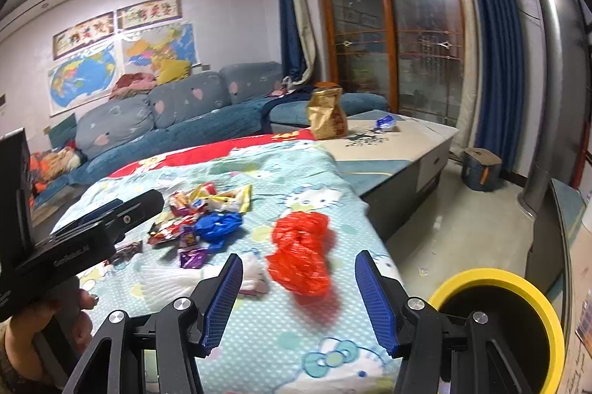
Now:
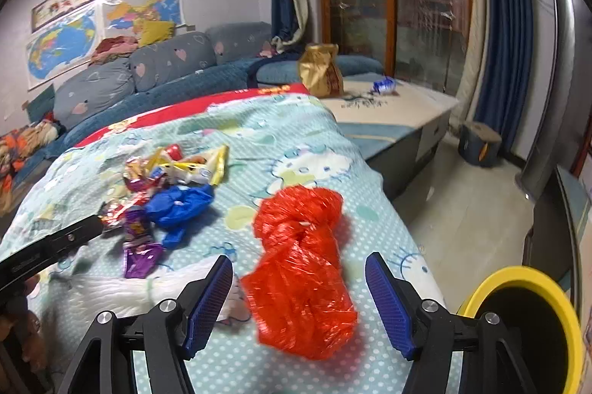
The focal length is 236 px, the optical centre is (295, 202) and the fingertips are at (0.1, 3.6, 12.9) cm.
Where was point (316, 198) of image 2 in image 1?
[310, 218]
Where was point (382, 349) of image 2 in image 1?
[352, 309]
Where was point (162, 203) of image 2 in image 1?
[207, 223]
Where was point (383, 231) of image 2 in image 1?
[359, 241]
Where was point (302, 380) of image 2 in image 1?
[299, 325]
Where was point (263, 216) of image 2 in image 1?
[277, 228]
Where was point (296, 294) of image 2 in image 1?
[295, 267]
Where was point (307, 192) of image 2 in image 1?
[305, 214]
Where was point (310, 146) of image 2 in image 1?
[312, 184]
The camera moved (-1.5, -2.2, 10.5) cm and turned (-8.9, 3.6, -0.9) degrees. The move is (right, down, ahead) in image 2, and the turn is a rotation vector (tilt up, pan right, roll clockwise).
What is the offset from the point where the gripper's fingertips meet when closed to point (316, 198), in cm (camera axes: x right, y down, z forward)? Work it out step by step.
Match in image 1: (310, 218)
Lens distortion: small
Corrected for the turn = (310, 218) rotated by (8.9, -3.6, 0.9) degrees = (295, 181)
Parallax in x = 295 - 316 = -21 px
Pixels from centre = 295 - 295 = 0 px
Depth = (focal length · move right - pixels from centre · move ahead) / parallax = (236 · (-1.5) - 0 · 10.5) / (-21) = (-354 - 0) / (-21) = -354 / (-21) = 16.9 cm
Right of the camera = (x - centre x) · depth / focal length = (316 - 295) · 16.9 / 236 = 1.5 cm
Down from the camera = (y - centre y) · depth / focal length = (198 - 202) · 16.9 / 236 = -0.3 cm
Offset = (right, down, depth) - fingertips = (1.5, -0.3, 16.9) - (0.1, 3.6, 12.9) = (1.4, -3.9, 4.0) cm
If I closed now, would that point be between the fingertips? no
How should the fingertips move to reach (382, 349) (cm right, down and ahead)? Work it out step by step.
Match in image 1: (352, 309)
Lens distortion: too large to triangulate
Estimated depth ≈ 12.0 cm
Right of the camera ≈ 5.5 cm
Down from the camera ≈ 9.3 cm
Offset = (right, down, depth) - fingertips = (5.5, 9.3, 12.0) - (0.1, 3.6, 12.9) = (5.4, 5.7, -0.9) cm
If I closed now, would that point be between the fingertips? no
